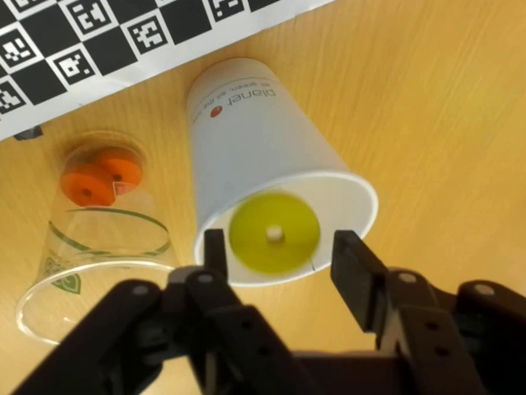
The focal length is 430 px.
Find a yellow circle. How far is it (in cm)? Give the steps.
Position in the image: (250, 244)
Edges: (232, 216), (316, 250)
Apparent size = √((316 - 232)² + (250 - 216)²) = 91 px
Actual size ≈ 3.9 cm
Distance from the camera = focal length × actual size / apparent size = 430 × 3.9 / 91 = 18.4 cm
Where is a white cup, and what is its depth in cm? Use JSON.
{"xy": [250, 136], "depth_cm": 19.2}
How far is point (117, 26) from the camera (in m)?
0.20
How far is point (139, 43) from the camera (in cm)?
20.6
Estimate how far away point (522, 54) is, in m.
0.28
